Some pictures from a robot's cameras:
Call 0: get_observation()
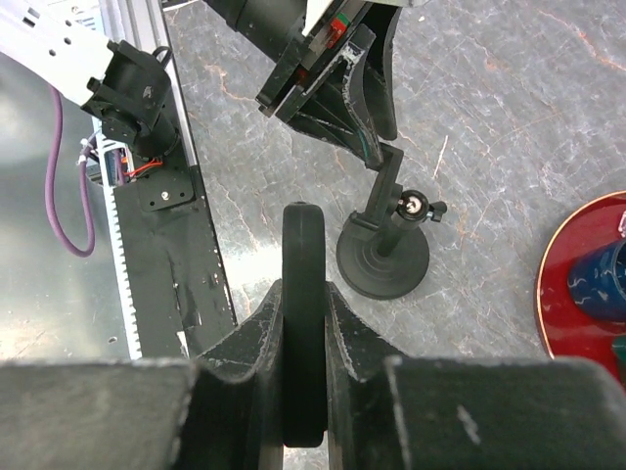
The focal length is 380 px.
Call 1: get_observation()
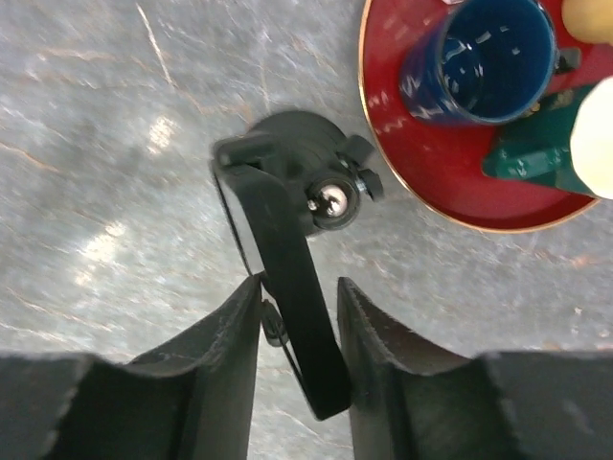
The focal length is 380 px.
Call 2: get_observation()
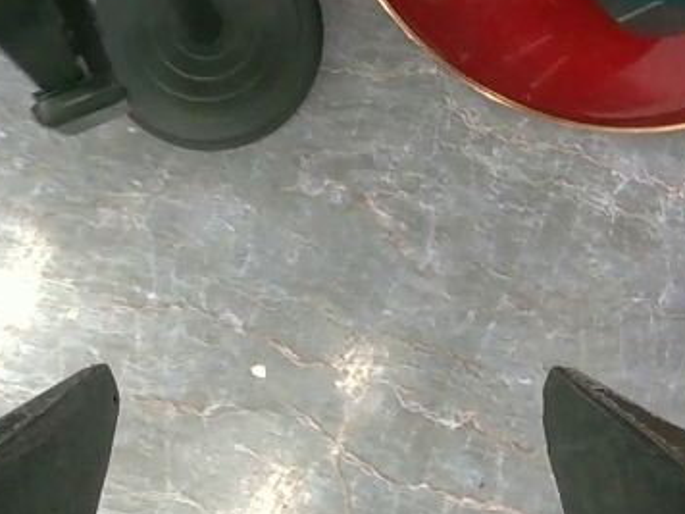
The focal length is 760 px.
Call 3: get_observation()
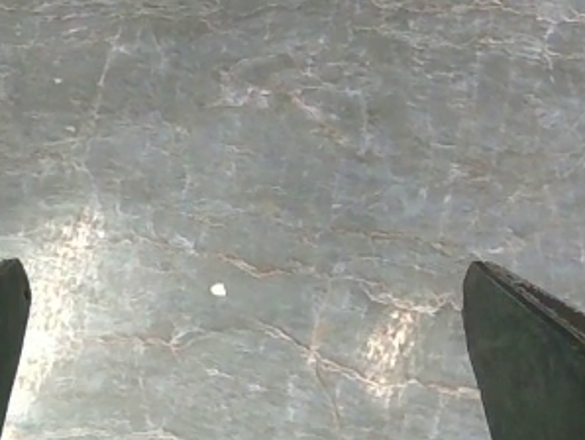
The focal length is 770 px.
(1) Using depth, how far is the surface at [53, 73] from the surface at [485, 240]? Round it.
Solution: ~23 cm
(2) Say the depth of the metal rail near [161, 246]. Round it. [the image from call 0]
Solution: ~48 cm
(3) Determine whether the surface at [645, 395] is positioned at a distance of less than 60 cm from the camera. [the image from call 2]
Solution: Yep
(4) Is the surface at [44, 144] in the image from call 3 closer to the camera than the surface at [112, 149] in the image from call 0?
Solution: Yep
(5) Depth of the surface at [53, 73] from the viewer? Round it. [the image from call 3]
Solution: ~39 cm
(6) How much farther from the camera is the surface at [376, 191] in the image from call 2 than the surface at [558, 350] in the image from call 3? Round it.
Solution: 28 cm
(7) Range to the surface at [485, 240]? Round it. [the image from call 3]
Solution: ~38 cm
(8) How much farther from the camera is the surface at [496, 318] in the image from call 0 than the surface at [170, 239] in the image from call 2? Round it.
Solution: 7 cm
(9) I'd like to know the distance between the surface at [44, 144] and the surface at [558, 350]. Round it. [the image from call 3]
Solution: ~33 cm
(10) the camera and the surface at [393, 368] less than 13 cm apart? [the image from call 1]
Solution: Yep
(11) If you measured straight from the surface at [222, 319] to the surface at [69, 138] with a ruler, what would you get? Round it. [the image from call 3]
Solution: ~12 cm
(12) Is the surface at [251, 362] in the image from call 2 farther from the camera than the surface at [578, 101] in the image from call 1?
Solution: Yep
